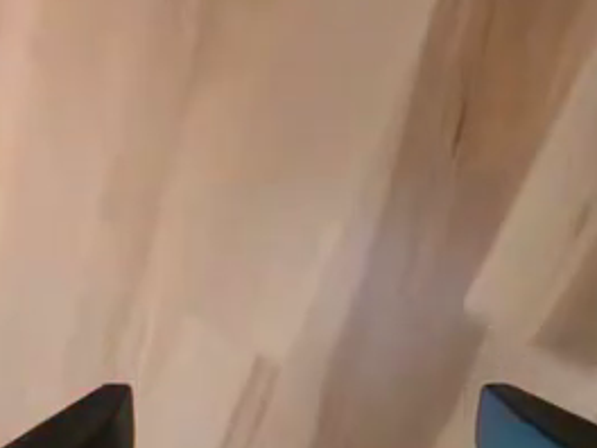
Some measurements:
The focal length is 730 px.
> is the point at (x=283, y=252) closer than 0.56 m to the camera
Write 1 for yes and 0 for no.
1
> is the point at (x=532, y=270) closer than 0.4 m to the camera
Write 1 for yes and 0 for no.
1
> is the point at (x=376, y=213) closer than 0.38 m to the camera
Write 1 for yes and 0 for no.
1
> is the point at (x=127, y=57) closer than 0.62 m to the camera
Write 1 for yes and 0 for no.
1
> is the point at (x=322, y=116) closer than 0.45 m to the camera
Write 1 for yes and 0 for no.
1
> is the point at (x=396, y=295) closer than 0.16 m to the camera
Write 1 for yes and 0 for no.
0
> the depth at the point at (x=521, y=195) in m?
0.214 m.
> Can you measure the point at (x=396, y=295) to the point at (x=532, y=270) in m?
0.041 m.
